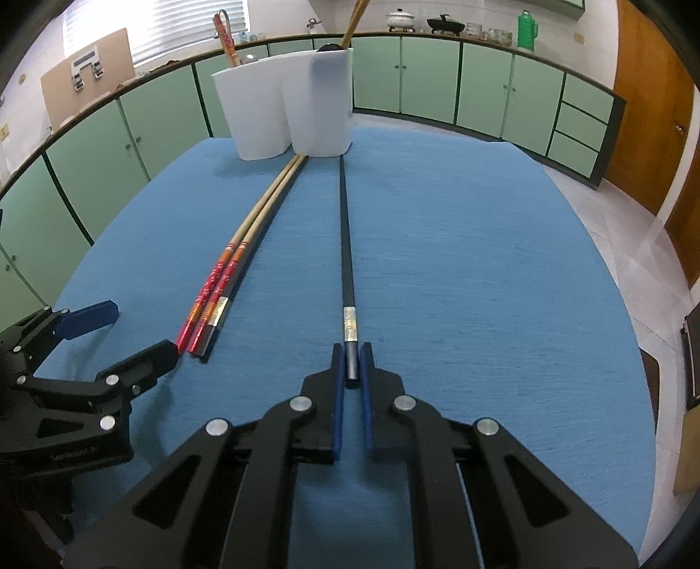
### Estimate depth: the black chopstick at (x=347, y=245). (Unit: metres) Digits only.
0.18

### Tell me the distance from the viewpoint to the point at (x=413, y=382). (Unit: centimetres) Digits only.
12

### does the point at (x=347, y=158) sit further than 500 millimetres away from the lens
Nope.

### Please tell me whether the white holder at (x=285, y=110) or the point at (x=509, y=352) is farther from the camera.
white holder at (x=285, y=110)

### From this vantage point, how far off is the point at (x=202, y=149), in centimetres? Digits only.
37

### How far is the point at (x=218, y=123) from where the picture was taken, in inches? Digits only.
47

